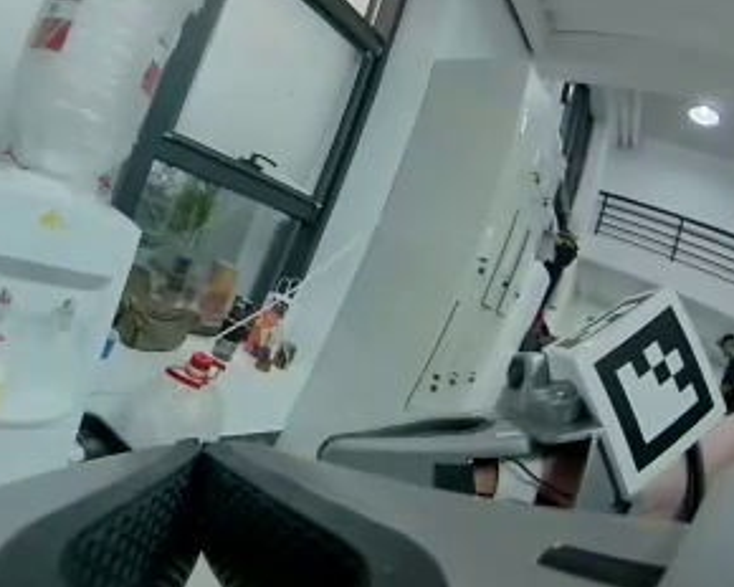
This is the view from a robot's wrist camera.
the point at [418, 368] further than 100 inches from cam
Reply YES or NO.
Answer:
NO.
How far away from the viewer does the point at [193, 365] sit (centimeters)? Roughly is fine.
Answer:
97 centimeters.
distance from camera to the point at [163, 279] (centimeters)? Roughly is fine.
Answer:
134 centimeters.
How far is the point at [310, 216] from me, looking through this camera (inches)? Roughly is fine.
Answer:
70 inches.
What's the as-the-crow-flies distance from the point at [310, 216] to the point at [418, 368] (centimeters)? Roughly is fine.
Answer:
82 centimeters.
